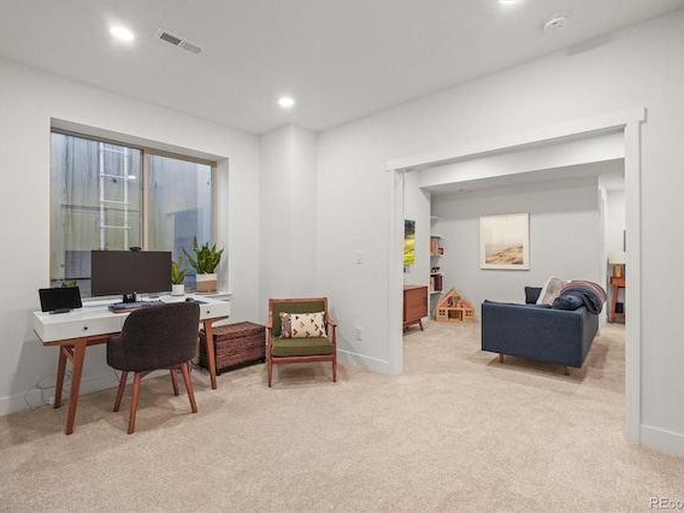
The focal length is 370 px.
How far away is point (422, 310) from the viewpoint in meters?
5.83

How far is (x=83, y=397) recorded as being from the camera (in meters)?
3.09

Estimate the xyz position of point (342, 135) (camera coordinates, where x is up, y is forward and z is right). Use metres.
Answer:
(1.33, 4.11, 0.01)

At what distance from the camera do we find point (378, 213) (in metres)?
3.78

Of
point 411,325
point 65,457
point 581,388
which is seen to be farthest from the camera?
point 411,325

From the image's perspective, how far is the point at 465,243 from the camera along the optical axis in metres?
6.96

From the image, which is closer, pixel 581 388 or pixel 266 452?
pixel 266 452

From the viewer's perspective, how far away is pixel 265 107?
3676mm

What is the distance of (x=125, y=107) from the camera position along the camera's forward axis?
11.2 feet

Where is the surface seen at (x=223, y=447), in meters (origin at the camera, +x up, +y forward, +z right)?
(-1.18, 2.30, -0.73)

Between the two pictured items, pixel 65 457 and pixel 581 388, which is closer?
pixel 65 457

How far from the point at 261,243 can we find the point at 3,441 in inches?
107

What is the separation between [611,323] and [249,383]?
20.1 feet

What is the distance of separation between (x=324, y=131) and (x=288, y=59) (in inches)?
60.2

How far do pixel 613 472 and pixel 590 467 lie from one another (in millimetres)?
105

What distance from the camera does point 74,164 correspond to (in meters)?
3.43

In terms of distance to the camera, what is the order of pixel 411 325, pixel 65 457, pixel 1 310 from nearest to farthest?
pixel 65 457 < pixel 1 310 < pixel 411 325

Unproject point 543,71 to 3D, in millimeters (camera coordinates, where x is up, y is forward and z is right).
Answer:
(1349, 2723, 1473)

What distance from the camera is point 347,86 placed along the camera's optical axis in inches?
127

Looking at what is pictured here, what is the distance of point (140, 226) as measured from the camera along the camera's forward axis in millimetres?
3814

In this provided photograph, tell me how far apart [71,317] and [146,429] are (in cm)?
93

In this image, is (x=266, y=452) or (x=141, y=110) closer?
(x=266, y=452)

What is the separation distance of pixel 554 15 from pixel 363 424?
290 cm
